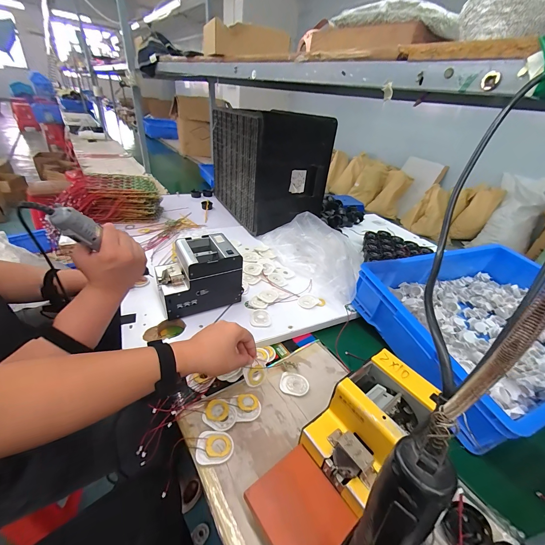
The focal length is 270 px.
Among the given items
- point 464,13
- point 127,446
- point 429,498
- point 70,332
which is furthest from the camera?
point 127,446

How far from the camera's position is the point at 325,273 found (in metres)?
0.777

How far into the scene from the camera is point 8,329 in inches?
20.26

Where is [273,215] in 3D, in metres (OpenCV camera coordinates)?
(0.004, -0.217, 1.008)

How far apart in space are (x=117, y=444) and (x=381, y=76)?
82.1 centimetres

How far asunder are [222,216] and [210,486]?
96.9cm

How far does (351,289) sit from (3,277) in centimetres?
86.2

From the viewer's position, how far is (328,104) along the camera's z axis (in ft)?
4.235

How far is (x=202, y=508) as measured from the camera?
2.957ft

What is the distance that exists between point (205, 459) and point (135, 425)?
0.255m

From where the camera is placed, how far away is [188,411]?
47.0 centimetres

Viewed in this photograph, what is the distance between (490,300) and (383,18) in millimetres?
755

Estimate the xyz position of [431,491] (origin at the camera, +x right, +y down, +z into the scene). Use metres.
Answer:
(0.094, 0.130, 0.158)

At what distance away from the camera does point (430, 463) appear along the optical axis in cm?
16.3

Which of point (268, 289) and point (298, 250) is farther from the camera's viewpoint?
point (298, 250)

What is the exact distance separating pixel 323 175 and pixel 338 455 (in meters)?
0.887

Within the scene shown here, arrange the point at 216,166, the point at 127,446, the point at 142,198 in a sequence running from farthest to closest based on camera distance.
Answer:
the point at 216,166
the point at 142,198
the point at 127,446

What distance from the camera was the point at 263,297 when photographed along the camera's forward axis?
0.704 metres

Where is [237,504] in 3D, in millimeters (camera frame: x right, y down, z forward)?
(-49, 328, 376)

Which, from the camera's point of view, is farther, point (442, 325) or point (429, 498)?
point (442, 325)

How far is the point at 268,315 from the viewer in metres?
0.659

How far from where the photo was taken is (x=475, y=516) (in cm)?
36.3

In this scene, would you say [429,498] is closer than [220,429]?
Yes
